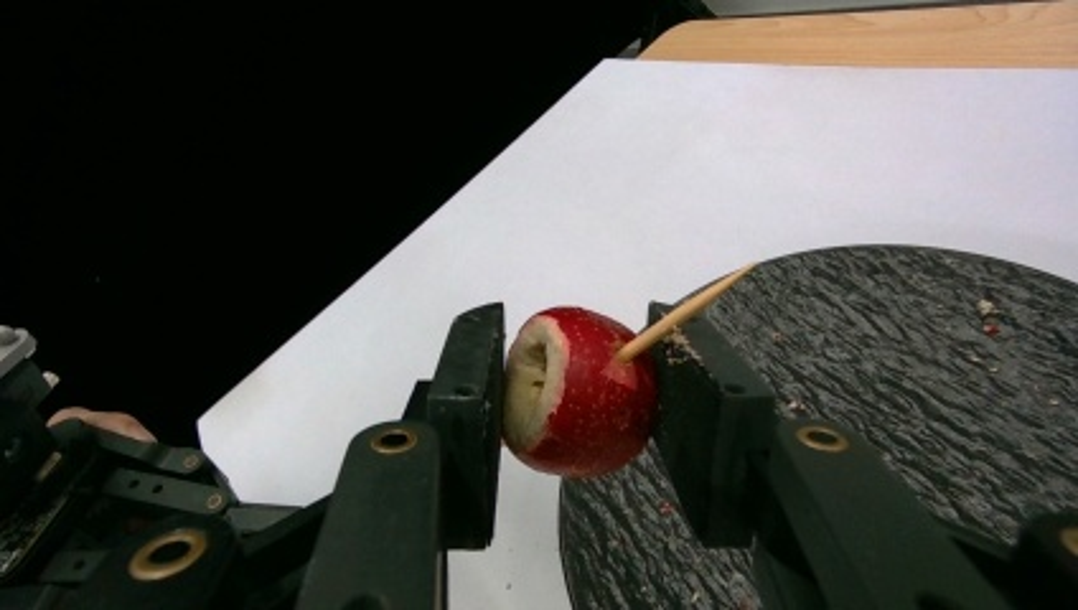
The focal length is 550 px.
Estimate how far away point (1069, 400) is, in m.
0.17
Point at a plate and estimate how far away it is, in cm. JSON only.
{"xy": [888, 382], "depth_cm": 20.6}
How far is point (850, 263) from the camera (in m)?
0.24
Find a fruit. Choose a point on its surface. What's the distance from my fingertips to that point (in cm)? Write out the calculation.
Where the fingertips would meet: pixel (581, 347), depth ≈ 11.2 cm
Fruit: pixel (586, 392), depth ≈ 8.9 cm
Forward = object depth - fingertip depth = 8.9 - 11.2 = -2.3 cm
Right of the fingertips ≈ -0.1 cm
Down from the fingertips ≈ 0.6 cm
Total distance = √(forward² + right² + down²) = √((-2.3)² + (-0.1)² + 0.6²) = 2.4 cm
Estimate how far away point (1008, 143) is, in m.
0.26
